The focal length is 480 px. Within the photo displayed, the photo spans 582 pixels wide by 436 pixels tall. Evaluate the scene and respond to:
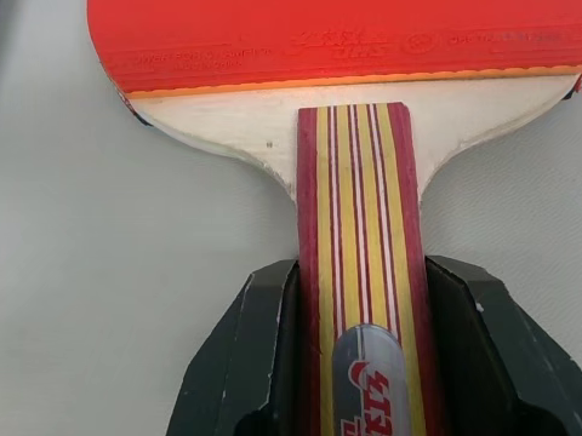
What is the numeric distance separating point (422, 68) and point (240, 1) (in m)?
0.05

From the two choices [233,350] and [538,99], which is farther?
[538,99]

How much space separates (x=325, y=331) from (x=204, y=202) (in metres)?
0.05

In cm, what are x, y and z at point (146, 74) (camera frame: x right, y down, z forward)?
(-3.5, -3.5, 11.6)

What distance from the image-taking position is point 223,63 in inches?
4.58

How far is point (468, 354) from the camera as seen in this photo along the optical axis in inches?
2.73

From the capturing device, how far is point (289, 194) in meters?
0.10

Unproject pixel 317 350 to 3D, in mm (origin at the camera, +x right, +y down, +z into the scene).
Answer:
(4, 23, 82)

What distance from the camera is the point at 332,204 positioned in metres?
0.10

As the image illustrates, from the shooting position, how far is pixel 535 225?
4.29 inches

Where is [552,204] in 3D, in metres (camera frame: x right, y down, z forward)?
(0.062, -0.003, 0.111)

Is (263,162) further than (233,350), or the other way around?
(263,162)

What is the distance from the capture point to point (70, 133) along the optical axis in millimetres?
130

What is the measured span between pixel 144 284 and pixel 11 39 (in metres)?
0.09

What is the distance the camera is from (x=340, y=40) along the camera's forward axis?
116 millimetres

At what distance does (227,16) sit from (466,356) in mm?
96

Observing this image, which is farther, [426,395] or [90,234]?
[90,234]

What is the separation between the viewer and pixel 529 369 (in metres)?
0.06

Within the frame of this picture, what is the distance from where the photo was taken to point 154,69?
0.382 feet

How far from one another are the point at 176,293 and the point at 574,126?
0.11 m
